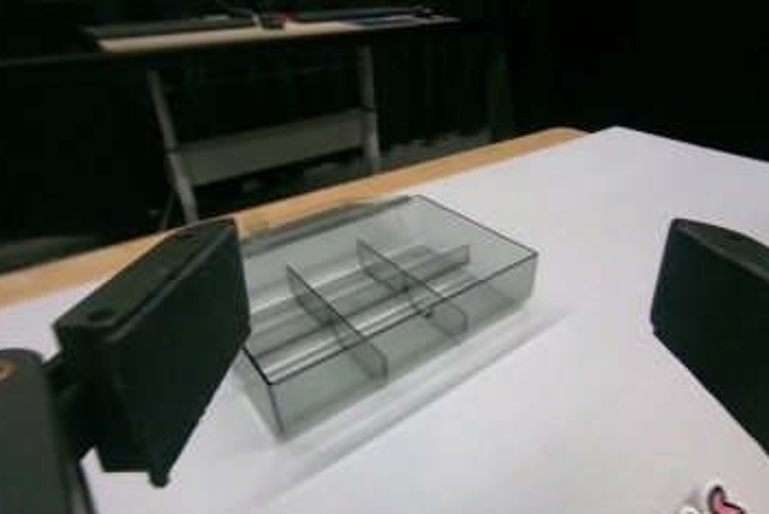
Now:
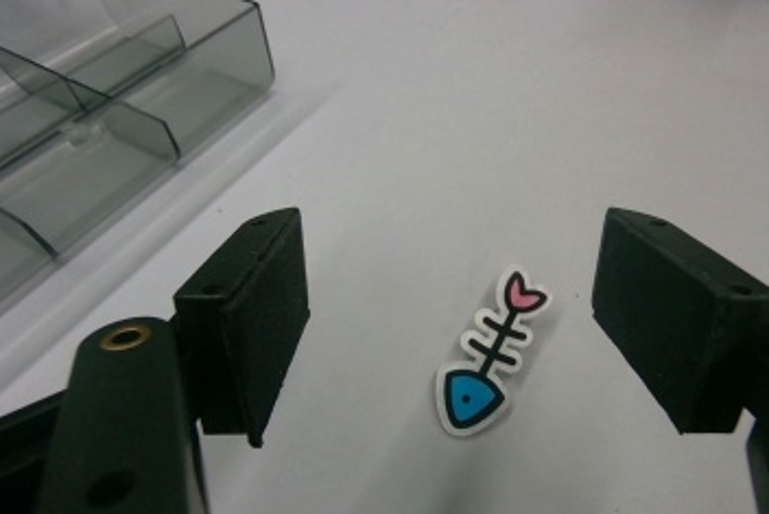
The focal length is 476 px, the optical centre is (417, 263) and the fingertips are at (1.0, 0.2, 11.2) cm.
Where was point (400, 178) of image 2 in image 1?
[618, 388]
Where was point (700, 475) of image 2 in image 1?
out of view
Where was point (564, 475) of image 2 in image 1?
out of view
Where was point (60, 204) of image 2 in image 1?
[385, 349]
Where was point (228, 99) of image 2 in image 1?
[494, 305]
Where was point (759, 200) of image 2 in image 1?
out of view
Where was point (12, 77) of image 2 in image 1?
[362, 263]
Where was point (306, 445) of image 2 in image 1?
out of view
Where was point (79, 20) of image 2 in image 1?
[406, 235]
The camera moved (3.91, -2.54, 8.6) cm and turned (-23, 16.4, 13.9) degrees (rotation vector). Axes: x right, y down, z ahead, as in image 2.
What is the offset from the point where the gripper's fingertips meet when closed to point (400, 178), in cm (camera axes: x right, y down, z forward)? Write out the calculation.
Same point in image 1: (618, 388)
Lens distortion: small
Corrected for the turn = (618, 388) rotated by (23, -16.4, -13.9) degrees = (469, 160)
Parallax in x = 469 - 400 = 69 px
Pixels from centre = 469 - 417 = 52 px
Depth = (focal length * move right - pixels from centre * move ahead) / parallax = (476 * 3.91 - 52 * 8.6) / 69 = (1861.16 - 447.2) / 69 = 1413.96 / 69 = 20.5 cm
Right of the camera = (x - centre x) * depth / focal length = (400 - 417) * 20.5 / 476 = -0.7 cm
Down from the camera = (y - centre y) * depth / focal length = (178 - 263) * 20.5 / 476 = -3.7 cm
Offset = (right, down, depth) - fingertips = (-0.7, -3.7, 20.5) - (1.0, 0.2, 11.2) = (-1.7, -3.9, 9.3) cm
Between the fingers? no
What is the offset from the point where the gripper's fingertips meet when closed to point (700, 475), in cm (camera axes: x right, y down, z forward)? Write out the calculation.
Same point in image 1: out of view, so can't triangulate
Depth ~ 12.9 cm
Right of the camera = (x - centre x) * depth / focal length = (700 - 417) * 12.9 / 476 = 7.7 cm
Down from the camera = (y - centre y) * depth / focal length = (475 - 263) * 12.9 / 476 = 5.7 cm
Offset = (right, down, depth) - fingertips = (7.7, 5.7, 12.9) - (1.0, 0.2, 11.2) = (6.7, 5.5, 1.7) cm
Between the fingers? no
